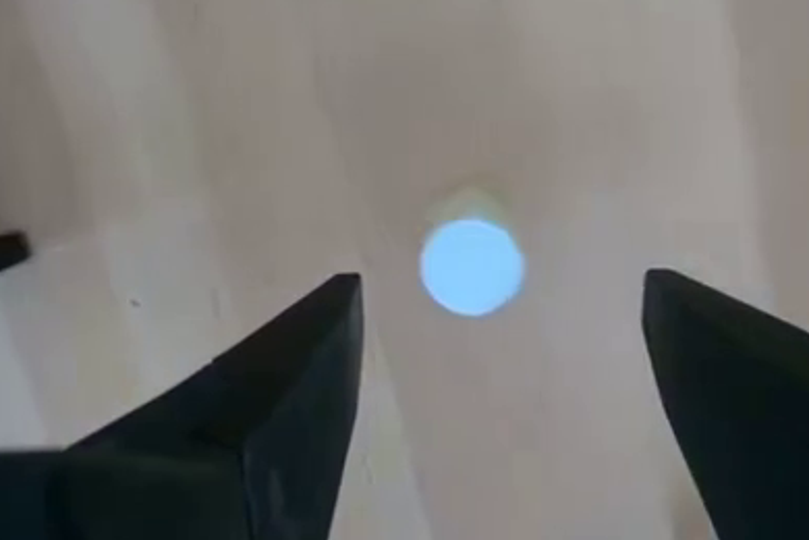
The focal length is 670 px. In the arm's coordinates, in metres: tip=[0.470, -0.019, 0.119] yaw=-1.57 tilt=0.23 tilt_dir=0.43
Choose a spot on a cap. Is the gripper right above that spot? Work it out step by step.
Cap: at (473, 266)
Where the gripper would land: (505, 221)
Error right in the picture ≈ -0.008 m
Error up in the picture ≈ -0.012 m
Picture right, in the arm's axes = (cos(yaw), sin(yaw)) = (cos(-1.57), sin(-1.57)) = (0.001, -1.000)
Picture up, in the arm's axes = (-sin(yaw), cos(yaw)) = (1.000, 0.001)
Move = error right × picture right + error up × picture up = -0.008 × (0.001, -1.000) + (-0.012) × (1.000, 0.001) = (-0.012, 0.008) m
Goal = tip + move = (0.470, -0.019) + (-0.012, 0.008) = (0.458, -0.011) m
Distance to move = √((-0.012)² + 0.008²) = 0.014 m
Lined up (within 0.02 m)? 0.014 < 0.02, so yes
